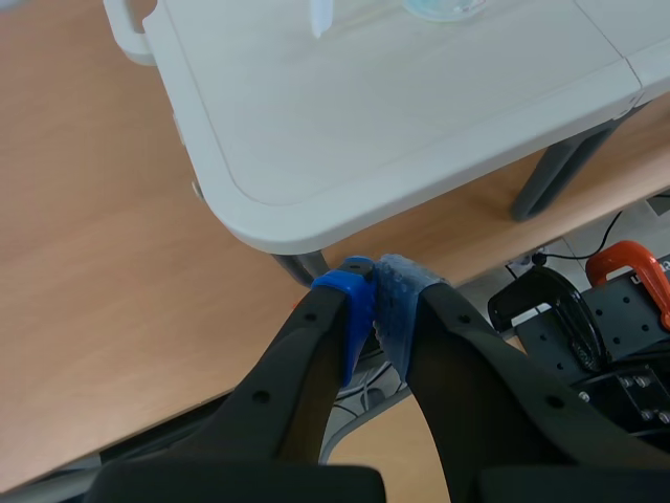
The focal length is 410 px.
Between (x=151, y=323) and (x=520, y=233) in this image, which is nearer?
(x=520, y=233)

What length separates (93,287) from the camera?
51.7 centimetres

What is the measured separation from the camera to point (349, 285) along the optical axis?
0.350ft

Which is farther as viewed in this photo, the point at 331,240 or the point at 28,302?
the point at 28,302

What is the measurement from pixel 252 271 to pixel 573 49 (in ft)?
1.249

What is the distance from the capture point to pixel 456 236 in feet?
1.542

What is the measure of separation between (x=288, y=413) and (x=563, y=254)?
4.028 feet

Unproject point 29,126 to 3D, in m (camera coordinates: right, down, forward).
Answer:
(-0.452, -0.195, 0.596)

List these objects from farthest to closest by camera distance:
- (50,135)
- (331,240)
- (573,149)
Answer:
1. (50,135)
2. (573,149)
3. (331,240)

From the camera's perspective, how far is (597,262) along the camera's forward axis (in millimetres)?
471

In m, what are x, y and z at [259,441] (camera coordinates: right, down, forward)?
(-0.012, 0.027, 0.060)

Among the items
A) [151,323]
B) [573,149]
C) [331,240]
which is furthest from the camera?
[151,323]

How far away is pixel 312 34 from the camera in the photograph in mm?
293

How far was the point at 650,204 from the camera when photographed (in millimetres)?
1197

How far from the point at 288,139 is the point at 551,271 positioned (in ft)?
0.989

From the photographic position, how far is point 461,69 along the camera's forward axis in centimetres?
26.9

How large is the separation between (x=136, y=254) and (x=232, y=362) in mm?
191

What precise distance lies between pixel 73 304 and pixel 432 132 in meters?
0.488

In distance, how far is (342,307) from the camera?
100mm

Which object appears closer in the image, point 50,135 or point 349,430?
point 349,430

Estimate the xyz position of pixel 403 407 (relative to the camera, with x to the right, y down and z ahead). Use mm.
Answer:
(65, 148, 411)

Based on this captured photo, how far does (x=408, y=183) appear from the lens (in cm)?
25.1

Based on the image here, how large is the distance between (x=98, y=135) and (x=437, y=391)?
2.096ft
